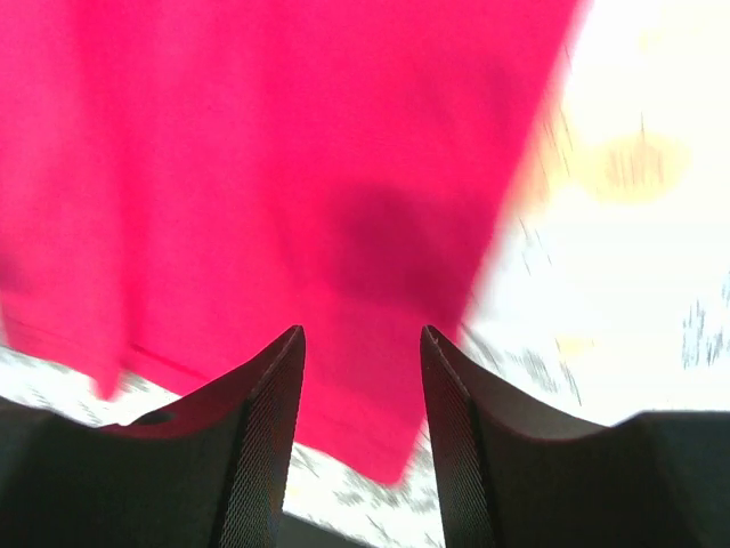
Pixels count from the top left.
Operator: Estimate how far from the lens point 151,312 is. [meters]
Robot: 0.215 m
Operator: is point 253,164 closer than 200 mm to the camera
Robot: yep
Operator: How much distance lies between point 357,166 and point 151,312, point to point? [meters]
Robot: 0.130 m
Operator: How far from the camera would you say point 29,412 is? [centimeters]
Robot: 3.5 cm
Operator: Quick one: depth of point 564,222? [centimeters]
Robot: 14.7 cm
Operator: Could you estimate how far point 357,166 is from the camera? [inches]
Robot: 6.0 in
